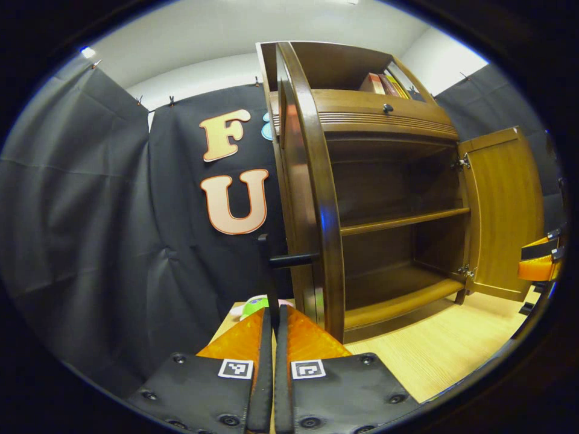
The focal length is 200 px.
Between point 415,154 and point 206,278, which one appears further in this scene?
point 206,278

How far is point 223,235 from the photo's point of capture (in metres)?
0.896

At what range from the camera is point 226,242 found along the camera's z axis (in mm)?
900

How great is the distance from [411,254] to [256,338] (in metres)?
0.907

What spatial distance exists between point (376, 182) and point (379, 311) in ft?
1.750

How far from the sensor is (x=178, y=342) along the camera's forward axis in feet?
1.994

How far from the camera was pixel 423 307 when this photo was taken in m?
0.428

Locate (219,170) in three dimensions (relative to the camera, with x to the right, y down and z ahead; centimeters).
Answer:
(-32.9, -25.6, 85.4)

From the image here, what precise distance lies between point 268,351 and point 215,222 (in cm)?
86.9

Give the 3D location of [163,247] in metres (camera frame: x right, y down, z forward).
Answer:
(-0.596, 0.163, 0.763)

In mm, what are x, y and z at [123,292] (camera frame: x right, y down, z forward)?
(-619, 326, 472)

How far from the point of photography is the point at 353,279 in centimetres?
74.0

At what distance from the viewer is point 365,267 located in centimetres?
75.6

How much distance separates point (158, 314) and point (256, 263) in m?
0.557

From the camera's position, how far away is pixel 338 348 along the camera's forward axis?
0.238 ft

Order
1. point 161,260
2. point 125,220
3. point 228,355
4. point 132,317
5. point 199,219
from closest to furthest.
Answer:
1. point 228,355
2. point 132,317
3. point 125,220
4. point 161,260
5. point 199,219

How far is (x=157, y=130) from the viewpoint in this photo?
0.825 m

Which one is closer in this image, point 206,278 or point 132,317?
point 132,317

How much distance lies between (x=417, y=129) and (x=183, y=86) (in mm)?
1451

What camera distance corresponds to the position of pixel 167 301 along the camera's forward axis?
2.189 feet

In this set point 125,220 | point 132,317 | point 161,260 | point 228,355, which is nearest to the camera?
point 228,355

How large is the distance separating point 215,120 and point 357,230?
36.44 inches

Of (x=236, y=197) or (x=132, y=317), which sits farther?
(x=236, y=197)
